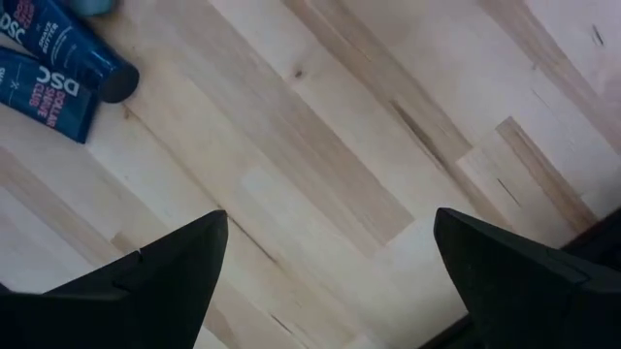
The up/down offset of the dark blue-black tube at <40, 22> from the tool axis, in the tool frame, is 0.075 m up.
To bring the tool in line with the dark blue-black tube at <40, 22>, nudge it left.
